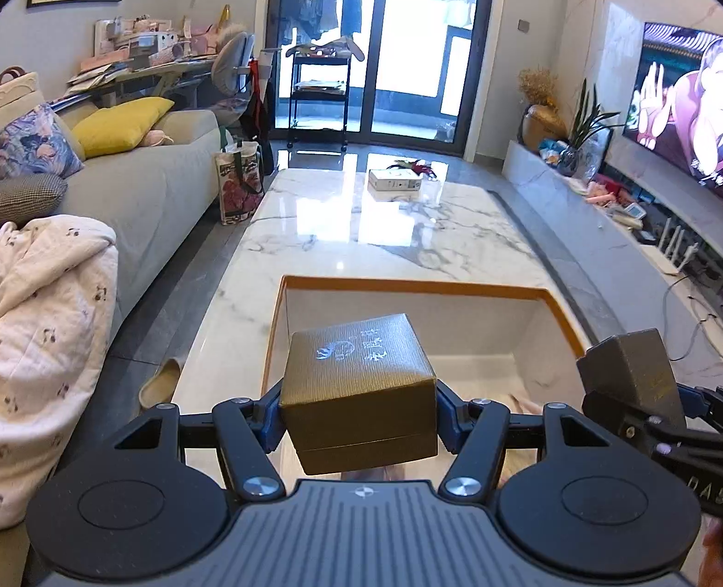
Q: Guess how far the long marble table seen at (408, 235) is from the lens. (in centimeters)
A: approx. 65.1 cm
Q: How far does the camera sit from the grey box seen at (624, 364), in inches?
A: approx. 5.2 in
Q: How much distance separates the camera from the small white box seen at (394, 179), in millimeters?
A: approx. 806 mm
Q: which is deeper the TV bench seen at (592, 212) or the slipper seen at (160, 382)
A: the TV bench
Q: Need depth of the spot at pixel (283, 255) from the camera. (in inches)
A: approx. 22.0 in
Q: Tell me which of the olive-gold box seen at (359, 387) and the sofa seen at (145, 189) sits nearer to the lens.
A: the olive-gold box
